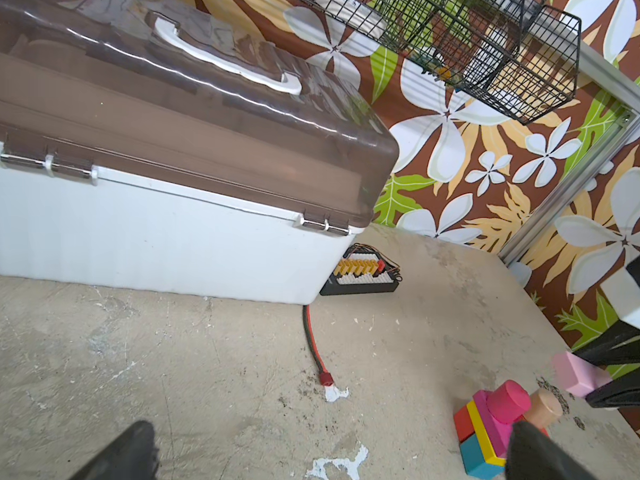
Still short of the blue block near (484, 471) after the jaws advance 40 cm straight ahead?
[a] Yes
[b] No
[b] No

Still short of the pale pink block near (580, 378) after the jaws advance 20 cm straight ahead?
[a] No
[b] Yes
[a] No

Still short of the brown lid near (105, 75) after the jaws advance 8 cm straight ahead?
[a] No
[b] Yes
[b] Yes

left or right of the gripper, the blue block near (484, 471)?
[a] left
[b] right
[b] right

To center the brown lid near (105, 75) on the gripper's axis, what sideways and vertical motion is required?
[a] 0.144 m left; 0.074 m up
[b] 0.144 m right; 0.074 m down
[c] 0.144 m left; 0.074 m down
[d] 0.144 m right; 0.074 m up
[a] 0.144 m left; 0.074 m up

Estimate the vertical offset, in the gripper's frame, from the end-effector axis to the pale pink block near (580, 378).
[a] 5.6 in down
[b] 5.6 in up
[a] 5.6 in down

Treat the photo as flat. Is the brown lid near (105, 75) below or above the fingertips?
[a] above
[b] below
[a] above

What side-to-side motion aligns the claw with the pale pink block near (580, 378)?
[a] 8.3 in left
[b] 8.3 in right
[b] 8.3 in right

